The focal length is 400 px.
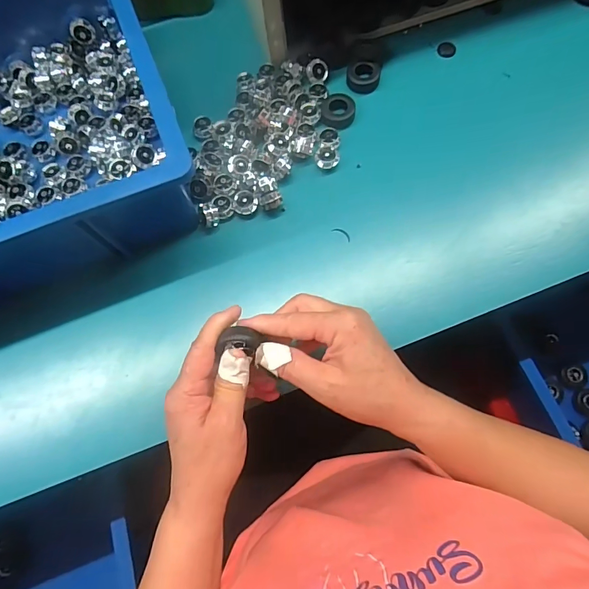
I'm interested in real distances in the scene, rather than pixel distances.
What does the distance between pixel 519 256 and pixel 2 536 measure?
29.72 inches

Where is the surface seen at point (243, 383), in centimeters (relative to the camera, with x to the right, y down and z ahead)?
(-3.8, 6.6, 29.6)

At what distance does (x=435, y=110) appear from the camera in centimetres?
47.4

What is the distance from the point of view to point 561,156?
0.435m

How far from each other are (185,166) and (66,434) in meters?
0.263

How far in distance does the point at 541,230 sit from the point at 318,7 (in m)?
0.361

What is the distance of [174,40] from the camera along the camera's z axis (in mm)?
519

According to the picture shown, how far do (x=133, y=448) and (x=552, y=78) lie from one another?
2.019ft

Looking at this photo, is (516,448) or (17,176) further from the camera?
(17,176)

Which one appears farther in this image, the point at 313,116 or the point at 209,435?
the point at 313,116

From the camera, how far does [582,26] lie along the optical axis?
1.701 feet

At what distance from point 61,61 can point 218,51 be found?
0.192 meters

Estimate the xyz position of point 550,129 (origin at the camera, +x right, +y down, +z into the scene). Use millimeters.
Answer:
(286, -185, 446)

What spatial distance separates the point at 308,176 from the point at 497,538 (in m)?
0.353

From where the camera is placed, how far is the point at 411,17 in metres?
0.502

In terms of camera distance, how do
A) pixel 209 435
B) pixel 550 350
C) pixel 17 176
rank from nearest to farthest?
pixel 209 435 < pixel 17 176 < pixel 550 350

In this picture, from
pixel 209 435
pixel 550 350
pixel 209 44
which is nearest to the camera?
pixel 209 435

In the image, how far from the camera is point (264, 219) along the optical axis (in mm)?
422

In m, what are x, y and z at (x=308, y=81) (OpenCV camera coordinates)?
(0.017, -0.249, 0.467)

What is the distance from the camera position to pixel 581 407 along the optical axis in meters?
0.603

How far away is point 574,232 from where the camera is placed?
409 mm

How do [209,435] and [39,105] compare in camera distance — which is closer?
[209,435]

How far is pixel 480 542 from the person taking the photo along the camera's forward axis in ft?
0.706
